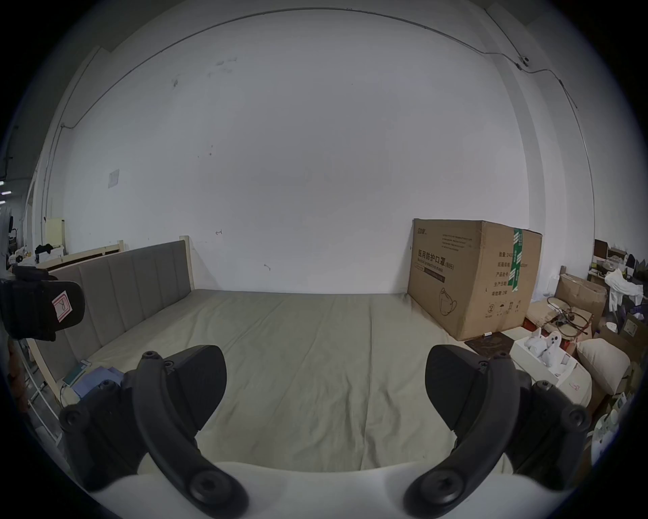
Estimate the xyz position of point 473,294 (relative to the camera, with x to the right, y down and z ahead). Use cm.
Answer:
(58.3, 13.3, 59.2)

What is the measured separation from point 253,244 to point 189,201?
1.928 ft

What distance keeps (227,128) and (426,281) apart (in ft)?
5.197

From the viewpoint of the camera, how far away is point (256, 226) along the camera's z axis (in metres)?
1.126

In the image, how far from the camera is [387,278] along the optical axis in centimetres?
120.3

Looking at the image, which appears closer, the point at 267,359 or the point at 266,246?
the point at 267,359

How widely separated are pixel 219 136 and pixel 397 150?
1181 millimetres

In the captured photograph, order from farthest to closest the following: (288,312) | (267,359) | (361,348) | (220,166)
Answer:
(220,166) → (288,312) → (361,348) → (267,359)

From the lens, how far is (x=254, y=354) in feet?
1.907

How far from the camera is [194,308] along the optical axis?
0.875 m

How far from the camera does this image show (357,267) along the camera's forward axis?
118.6cm

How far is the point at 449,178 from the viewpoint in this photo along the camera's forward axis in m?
1.048

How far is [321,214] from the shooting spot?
3.675ft

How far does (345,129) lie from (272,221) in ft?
2.410

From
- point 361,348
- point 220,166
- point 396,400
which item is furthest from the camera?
point 220,166

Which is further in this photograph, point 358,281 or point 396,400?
point 358,281

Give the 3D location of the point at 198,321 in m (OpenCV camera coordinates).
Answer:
(-0.582, 0.289, 0.745)

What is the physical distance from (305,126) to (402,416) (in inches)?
55.48

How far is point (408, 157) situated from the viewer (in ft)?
3.405

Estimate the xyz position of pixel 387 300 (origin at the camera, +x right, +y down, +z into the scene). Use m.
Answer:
(0.377, 0.241, 1.084)

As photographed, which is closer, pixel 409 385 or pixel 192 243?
pixel 409 385

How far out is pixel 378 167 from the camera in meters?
1.060

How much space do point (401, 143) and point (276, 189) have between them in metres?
0.845
